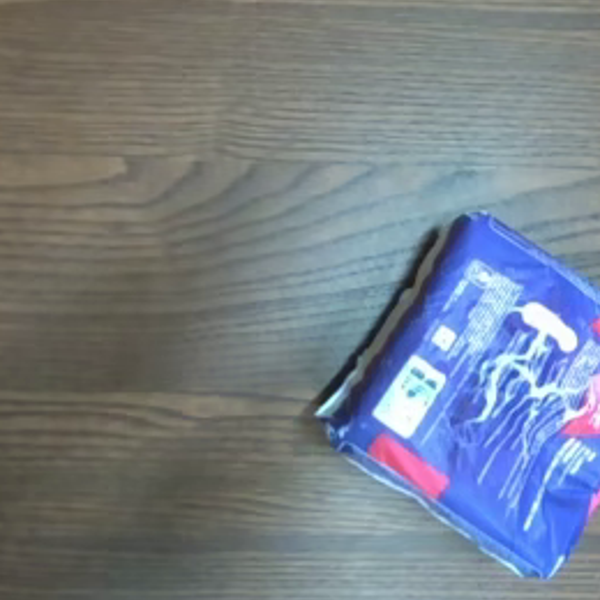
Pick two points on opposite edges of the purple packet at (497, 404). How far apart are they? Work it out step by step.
Physical size ~ 12.5 cm
Opposite edges: (427, 507), (582, 280)
Size in pixels = sqrt((582 - 427)**2 + (507 - 280)**2) = 275 px
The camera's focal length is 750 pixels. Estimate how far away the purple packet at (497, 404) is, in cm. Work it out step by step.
Distance = focal length * physical size / size in pixels = 750 * 12.5 / 275 = 34.1 cm
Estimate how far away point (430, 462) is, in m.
0.333
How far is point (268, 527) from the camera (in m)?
0.385
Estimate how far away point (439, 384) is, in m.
0.338
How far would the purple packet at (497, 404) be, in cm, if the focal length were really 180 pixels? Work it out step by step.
Distance = focal length * physical size / size in pixels = 180 * 12.5 / 275 = 8.2 cm
